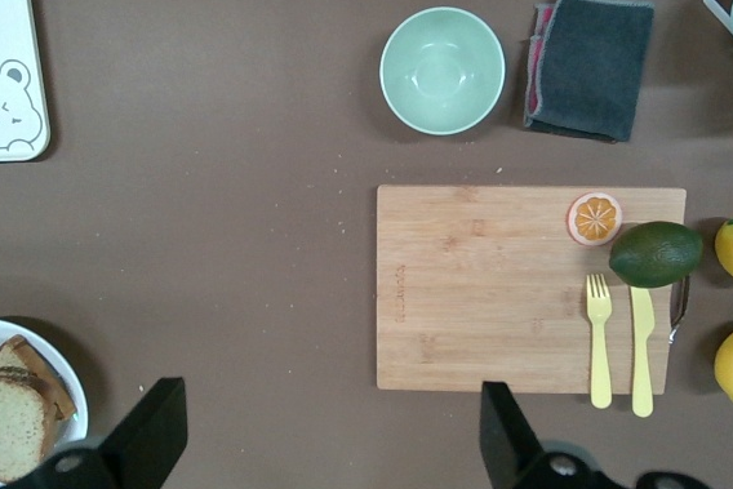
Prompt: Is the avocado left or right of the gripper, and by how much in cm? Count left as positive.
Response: -28.8

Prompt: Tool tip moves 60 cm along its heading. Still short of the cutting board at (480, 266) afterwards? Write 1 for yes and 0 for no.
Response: 0

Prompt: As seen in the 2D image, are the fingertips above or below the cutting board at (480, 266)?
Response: below

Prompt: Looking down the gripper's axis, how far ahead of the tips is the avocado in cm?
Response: 31.5

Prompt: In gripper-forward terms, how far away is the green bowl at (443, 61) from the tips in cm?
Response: 37.2

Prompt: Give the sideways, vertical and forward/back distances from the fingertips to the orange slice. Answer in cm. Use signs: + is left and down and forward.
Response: -25.3, -1.3, 36.6

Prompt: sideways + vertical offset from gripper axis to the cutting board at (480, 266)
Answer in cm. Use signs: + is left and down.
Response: -13.5, 4.5

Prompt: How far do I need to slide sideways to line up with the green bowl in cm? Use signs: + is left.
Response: -8.9

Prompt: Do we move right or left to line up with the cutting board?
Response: right

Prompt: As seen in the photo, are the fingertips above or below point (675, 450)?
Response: above

